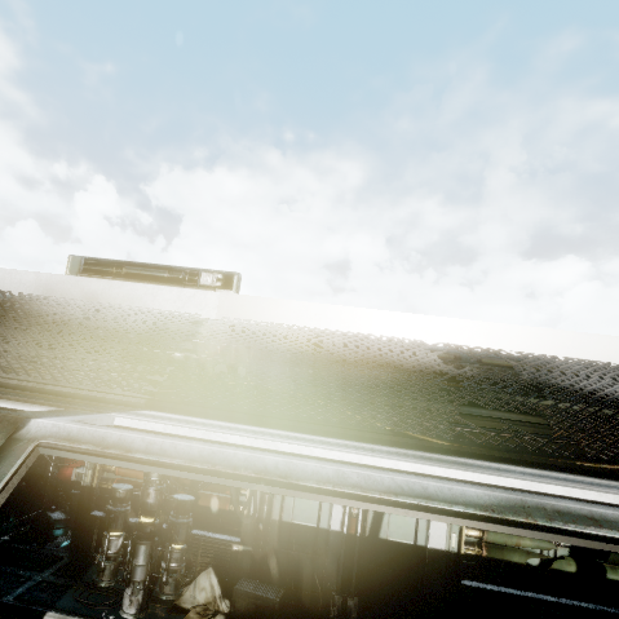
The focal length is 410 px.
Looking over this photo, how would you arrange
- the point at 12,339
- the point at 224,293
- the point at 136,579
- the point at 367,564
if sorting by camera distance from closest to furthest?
the point at 12,339, the point at 224,293, the point at 136,579, the point at 367,564

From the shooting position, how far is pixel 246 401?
209cm

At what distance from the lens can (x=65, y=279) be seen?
324cm

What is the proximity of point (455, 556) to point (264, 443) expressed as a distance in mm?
7833

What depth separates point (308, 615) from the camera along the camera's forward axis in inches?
276

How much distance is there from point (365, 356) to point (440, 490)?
5.16 feet

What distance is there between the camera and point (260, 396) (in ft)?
7.03

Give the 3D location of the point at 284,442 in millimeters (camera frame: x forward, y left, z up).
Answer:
(1475, 94, -489)

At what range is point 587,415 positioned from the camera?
2292 millimetres

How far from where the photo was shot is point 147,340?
2.65 metres

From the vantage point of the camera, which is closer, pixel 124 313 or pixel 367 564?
pixel 124 313

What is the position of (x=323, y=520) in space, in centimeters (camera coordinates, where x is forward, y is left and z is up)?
(770, -25, -404)

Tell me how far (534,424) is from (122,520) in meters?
6.54

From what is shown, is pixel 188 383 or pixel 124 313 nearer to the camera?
pixel 188 383

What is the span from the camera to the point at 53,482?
9.48 m

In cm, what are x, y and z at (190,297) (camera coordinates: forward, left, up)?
(320, 95, 8)

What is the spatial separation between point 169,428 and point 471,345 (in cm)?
234

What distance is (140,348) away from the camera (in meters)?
2.45

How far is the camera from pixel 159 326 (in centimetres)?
273

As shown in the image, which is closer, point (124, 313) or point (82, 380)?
point (82, 380)

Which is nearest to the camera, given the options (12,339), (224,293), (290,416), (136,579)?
(290,416)

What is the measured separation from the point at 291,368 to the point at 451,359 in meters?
1.10

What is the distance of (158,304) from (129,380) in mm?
1118
